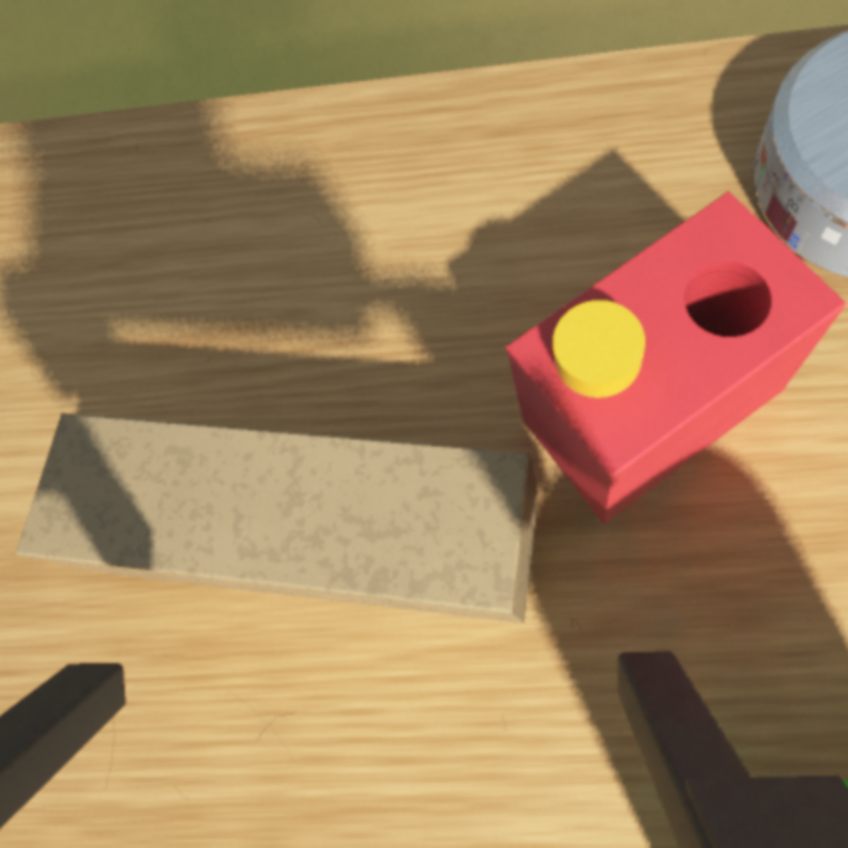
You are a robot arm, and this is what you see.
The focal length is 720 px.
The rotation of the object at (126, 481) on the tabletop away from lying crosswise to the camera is 9°.
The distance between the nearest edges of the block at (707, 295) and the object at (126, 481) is 0.010 m.
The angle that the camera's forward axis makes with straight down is 22°.
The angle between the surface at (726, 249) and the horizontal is 0°.
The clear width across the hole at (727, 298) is 0.022 m.
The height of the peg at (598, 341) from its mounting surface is 0.009 m.
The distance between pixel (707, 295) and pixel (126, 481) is 0.173 m.
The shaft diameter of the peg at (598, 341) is 0.022 m.
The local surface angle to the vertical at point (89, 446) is 90°.
